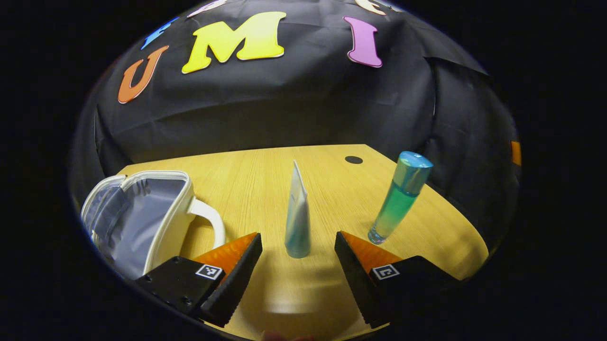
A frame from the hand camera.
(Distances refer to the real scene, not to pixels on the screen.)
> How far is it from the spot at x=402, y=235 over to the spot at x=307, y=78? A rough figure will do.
20 inches
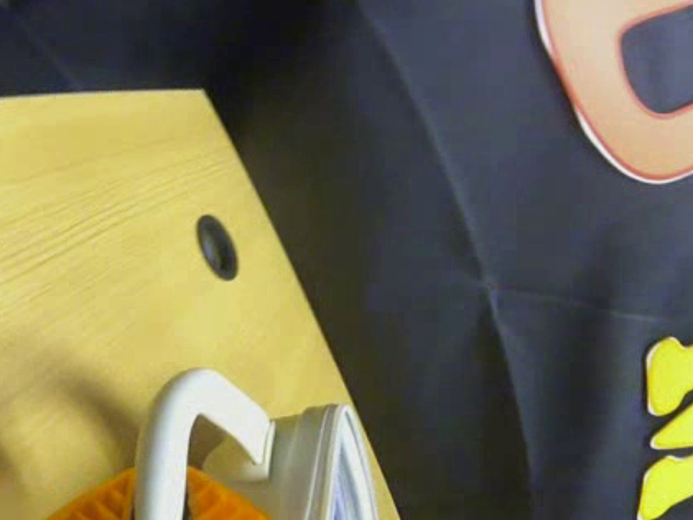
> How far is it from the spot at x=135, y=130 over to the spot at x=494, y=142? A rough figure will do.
12 inches
